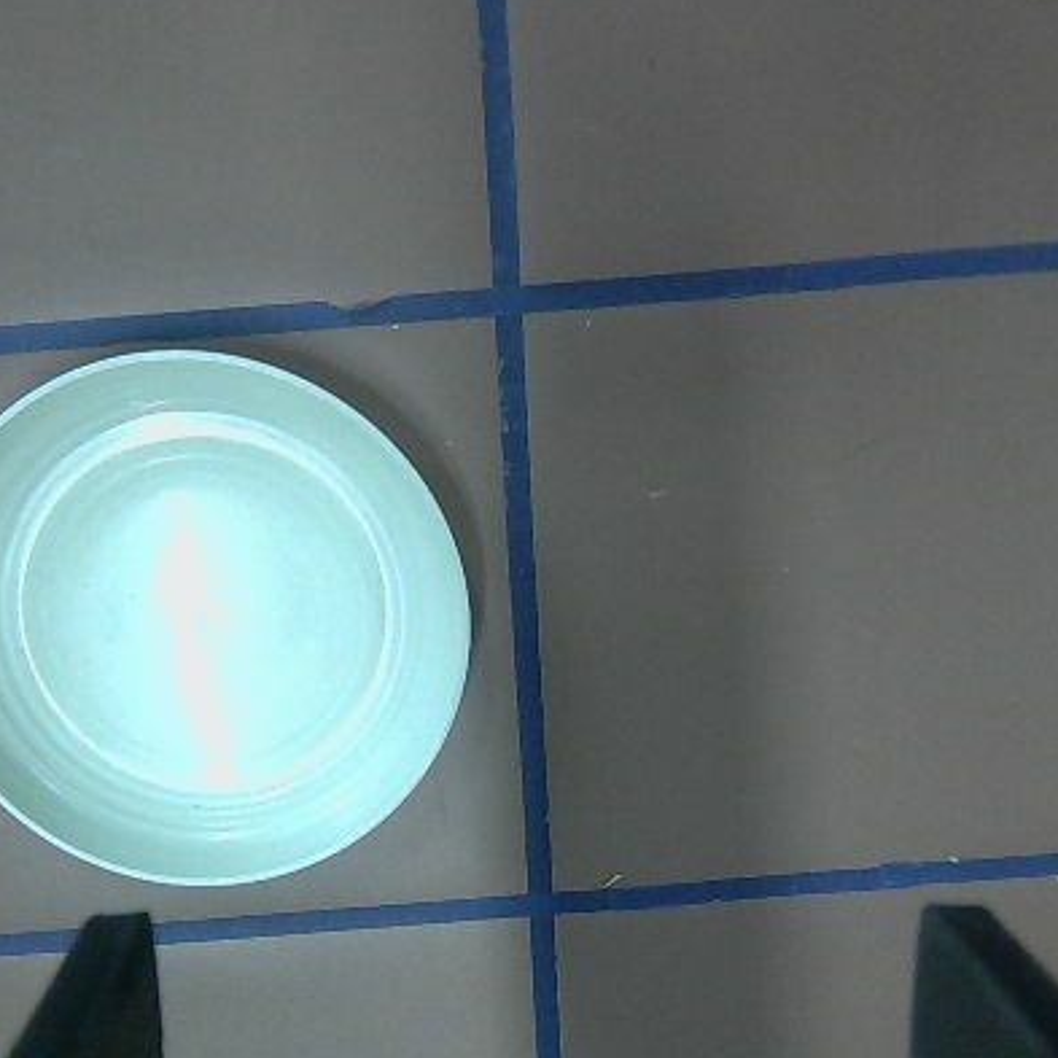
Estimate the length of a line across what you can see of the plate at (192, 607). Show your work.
Actual size ≈ 19.6 cm
Edges: (4, 806), (379, 431)
Apparent size = √((379 - 4)² + (806 - 431)²) = 530 px
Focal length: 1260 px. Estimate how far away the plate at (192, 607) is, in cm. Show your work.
Distance from the camera = focal length · actual size / apparent size = 1260 · 19.6 / 530 = 46.6 cm
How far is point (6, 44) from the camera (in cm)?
42.2
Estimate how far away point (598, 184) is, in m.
0.437
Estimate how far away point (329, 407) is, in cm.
43.3
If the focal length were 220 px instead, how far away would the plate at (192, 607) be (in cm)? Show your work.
Distance from the camera = focal length · actual size / apparent size = 220 · 19.6 / 530 = 8.1 cm
